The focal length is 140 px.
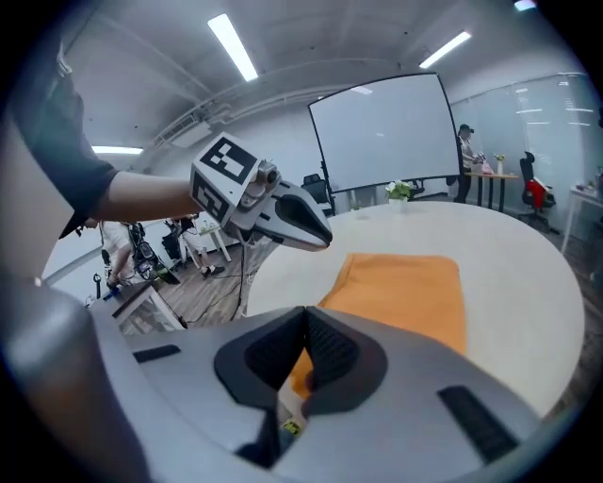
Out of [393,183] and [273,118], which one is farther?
[273,118]

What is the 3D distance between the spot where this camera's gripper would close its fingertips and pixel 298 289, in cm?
21.6

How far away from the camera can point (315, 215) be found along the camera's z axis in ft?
0.655

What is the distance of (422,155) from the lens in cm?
86.6

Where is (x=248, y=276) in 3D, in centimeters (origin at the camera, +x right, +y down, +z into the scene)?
(-86.9, 56.9, 199.9)

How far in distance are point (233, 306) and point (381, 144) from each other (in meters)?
2.188

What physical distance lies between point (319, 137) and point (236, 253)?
9.365 ft

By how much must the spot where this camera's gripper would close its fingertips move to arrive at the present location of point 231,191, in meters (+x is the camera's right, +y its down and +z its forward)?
(-0.063, -0.097, 0.014)

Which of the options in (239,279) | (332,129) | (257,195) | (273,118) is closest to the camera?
(257,195)

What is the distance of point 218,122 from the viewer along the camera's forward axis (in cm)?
222.6

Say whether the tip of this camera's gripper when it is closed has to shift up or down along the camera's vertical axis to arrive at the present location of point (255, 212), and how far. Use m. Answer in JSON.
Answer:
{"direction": "up", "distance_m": 0.084}

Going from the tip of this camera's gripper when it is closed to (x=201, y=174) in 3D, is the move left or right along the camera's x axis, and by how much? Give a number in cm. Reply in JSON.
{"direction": "left", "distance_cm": 8.9}

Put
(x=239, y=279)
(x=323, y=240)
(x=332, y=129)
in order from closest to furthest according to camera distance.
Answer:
1. (x=323, y=240)
2. (x=332, y=129)
3. (x=239, y=279)

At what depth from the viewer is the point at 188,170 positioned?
2.972 m

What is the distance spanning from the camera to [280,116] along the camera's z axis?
101.82 inches

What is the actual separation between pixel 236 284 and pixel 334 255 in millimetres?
1902

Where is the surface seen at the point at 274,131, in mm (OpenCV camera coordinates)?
(-711, -2407, 2702)

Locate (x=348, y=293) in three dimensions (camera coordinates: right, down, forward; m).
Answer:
(0.075, 0.099, 0.241)

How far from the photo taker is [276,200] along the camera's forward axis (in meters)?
0.181

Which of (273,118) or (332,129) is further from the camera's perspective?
(273,118)

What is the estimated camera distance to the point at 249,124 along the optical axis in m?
2.635

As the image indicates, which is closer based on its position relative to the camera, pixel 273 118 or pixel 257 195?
pixel 257 195

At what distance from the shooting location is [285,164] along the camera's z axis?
115.01 inches

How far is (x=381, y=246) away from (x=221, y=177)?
0.405 meters

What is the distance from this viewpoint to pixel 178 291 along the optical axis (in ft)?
6.422

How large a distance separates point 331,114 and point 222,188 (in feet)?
4.704

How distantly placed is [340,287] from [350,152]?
1.265 metres
